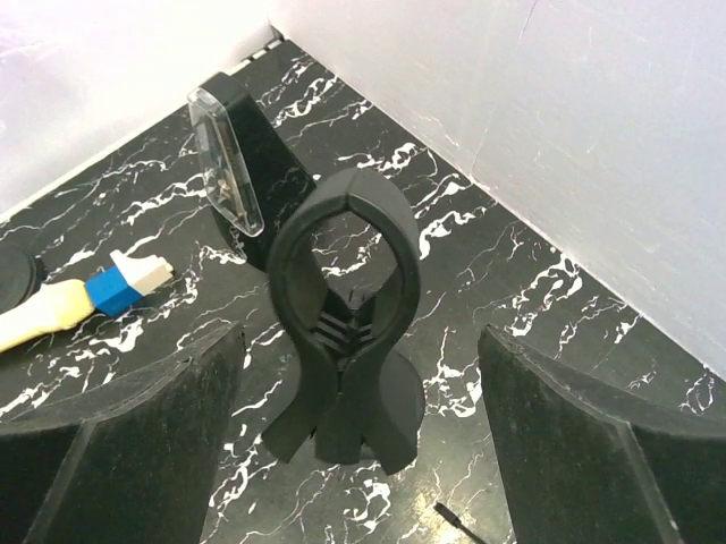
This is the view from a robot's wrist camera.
Tell me: the point at <402, 307> or the point at <19, 247>, which is nearer the camera?
The point at <402, 307>

Estimate the distance that separates the point at <94, 92> and the point at <213, 269>. Measure in inches.
11.5 in

What's the camera's distance to the point at <182, 476> in inches?
4.0 in

Find the depth of the point at <534, 192>. Measure in inches.
18.8 in

Measure how far the point at <402, 307> and the point at <598, 478> are from each other. Measure in inches.
2.6 in

Depth reading at the point at <213, 269> in inches?
19.8 in

